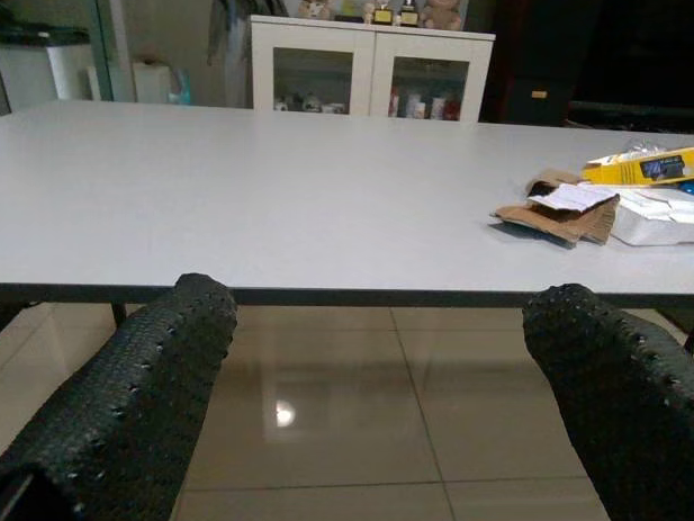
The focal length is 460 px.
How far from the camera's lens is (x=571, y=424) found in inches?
3.40

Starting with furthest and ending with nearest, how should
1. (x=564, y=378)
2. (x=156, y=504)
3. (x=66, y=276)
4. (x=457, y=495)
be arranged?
(x=457, y=495)
(x=66, y=276)
(x=564, y=378)
(x=156, y=504)

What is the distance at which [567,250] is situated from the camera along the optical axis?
0.419 metres

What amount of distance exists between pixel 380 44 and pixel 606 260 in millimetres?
1082

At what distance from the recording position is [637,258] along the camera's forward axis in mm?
412

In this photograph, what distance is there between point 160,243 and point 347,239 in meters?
0.158

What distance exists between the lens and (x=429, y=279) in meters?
0.358

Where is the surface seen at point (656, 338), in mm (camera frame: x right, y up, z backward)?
(50, -13, -73)

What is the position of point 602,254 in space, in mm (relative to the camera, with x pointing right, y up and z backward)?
(234, 5, -414)

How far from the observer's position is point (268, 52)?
1.266 meters

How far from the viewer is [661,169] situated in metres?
0.520

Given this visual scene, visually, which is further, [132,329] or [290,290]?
[290,290]

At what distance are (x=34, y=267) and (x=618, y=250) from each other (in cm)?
49.5

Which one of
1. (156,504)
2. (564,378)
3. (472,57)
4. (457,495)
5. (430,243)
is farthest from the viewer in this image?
(472,57)

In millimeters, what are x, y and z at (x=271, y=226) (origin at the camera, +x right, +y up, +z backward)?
(-70, 31, -422)

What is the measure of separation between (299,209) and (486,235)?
185mm

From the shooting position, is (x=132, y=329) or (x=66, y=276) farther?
(x=66, y=276)

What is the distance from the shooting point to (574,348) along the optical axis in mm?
86

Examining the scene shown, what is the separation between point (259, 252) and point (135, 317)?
30.6cm

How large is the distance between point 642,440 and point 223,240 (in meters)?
0.360

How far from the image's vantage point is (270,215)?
1.460 ft

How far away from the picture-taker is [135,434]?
0.060 m

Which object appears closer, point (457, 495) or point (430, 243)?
point (430, 243)
